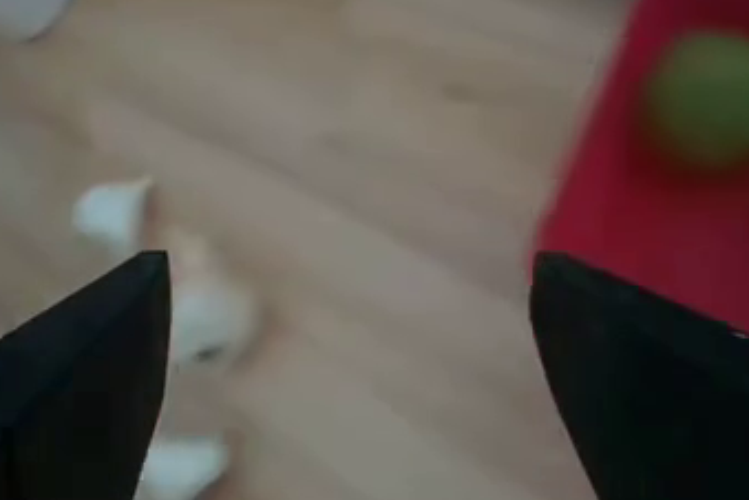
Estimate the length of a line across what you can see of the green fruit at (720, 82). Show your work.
True size ≈ 4.1 cm
Opposite edges: (697, 166), (735, 34)
Size in the image = √((735 - 697)² + (166 - 34)²) = 137 px
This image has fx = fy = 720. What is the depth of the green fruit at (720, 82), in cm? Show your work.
Distance from the camera = focal length × true size / size in the image = 720 × 4.1 / 137 = 21.5 cm
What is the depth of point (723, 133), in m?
0.214
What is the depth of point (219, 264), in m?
0.315
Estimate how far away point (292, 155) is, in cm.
31.8
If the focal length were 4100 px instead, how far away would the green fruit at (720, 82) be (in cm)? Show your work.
Distance from the camera = focal length × true size / size in the image = 4100 × 4.1 / 137 = 122.7 cm
